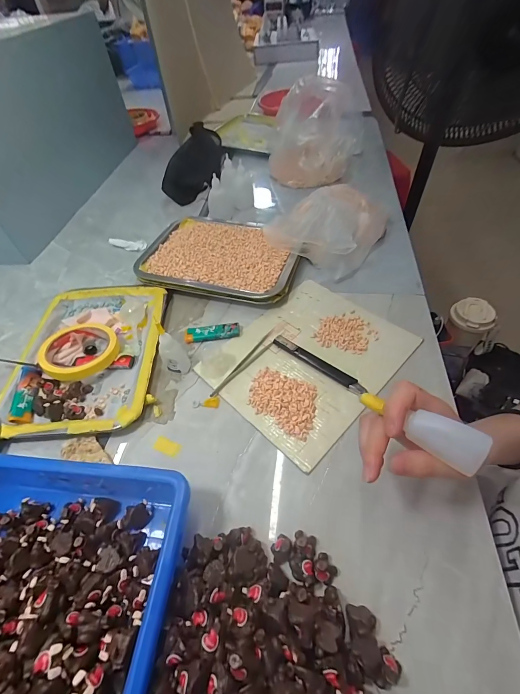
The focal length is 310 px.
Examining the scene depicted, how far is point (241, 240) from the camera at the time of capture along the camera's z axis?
56.1cm

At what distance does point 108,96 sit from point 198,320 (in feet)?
1.691

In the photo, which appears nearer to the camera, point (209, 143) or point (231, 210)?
point (231, 210)

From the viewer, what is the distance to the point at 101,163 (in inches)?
27.07

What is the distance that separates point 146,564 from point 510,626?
0.981 feet

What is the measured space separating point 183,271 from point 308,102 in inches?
22.09

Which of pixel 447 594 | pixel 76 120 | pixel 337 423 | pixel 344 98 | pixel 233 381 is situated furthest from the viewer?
pixel 344 98

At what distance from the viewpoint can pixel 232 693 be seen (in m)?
0.203

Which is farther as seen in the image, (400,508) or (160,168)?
(160,168)

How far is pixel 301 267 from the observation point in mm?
522

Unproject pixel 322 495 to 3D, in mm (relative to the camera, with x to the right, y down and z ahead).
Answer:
(63, 149, 317)

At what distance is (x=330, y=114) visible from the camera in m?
0.738

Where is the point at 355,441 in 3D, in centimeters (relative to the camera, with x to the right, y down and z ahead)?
(10.4, 10.3, 34.3)

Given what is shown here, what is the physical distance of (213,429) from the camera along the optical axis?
0.372m

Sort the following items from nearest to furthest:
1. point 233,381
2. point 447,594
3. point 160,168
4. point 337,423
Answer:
1. point 447,594
2. point 337,423
3. point 233,381
4. point 160,168

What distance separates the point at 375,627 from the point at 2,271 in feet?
2.547

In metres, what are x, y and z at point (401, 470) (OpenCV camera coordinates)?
(0.105, 0.092, 0.234)

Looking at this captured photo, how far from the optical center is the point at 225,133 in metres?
0.900

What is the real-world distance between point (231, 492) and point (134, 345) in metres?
0.249

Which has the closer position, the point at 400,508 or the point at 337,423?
the point at 400,508

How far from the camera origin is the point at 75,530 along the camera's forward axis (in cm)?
29.1

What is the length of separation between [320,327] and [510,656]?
353 millimetres

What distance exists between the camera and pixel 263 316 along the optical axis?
0.478 meters
